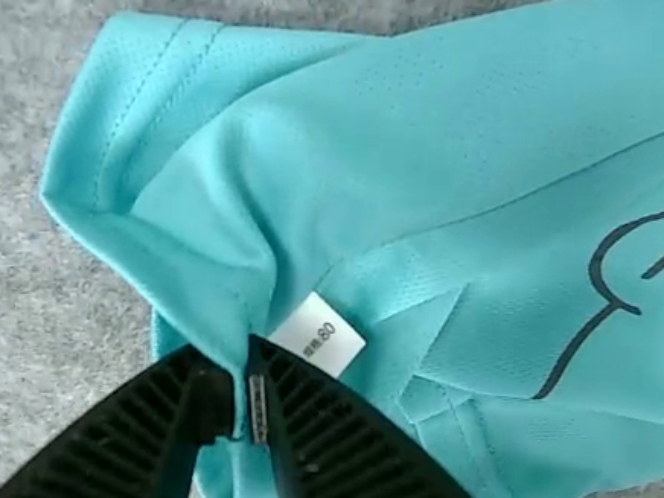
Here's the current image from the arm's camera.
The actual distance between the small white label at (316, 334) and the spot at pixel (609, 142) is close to 3 in.
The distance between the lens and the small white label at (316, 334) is 6 in.
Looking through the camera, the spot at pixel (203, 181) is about 6 in away.
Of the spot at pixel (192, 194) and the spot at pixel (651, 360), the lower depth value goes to the spot at pixel (192, 194).
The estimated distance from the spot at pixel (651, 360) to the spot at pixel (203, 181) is 5 in.
